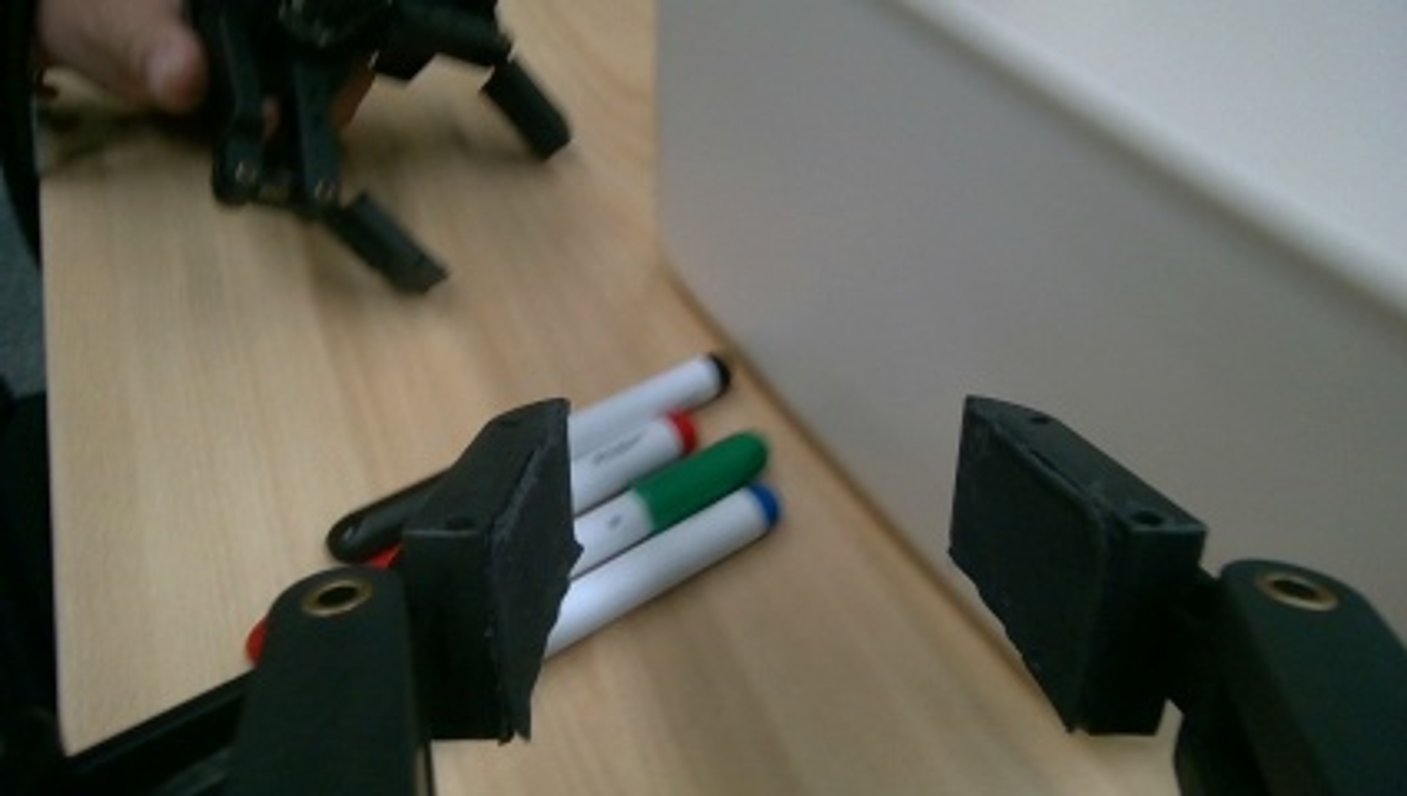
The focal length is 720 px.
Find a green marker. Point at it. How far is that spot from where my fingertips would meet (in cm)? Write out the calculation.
Where the fingertips would meet: pixel (759, 440), depth ≈ 11.2 cm
Green marker: pixel (705, 475), depth ≈ 22.0 cm
Ahead = object depth − fingertip depth = 22.0 − 11.2 = 10.8 cm
Right of the fingertips ≈ -0.8 cm
Down from the fingertips ≈ 1.7 cm
Total distance = √(ahead² + right² + down²) = √(10.8² + (-0.8)² + 1.7²) = 11.0 cm
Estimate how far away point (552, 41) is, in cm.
38.8
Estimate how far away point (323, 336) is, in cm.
25.6
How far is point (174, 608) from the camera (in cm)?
19.6
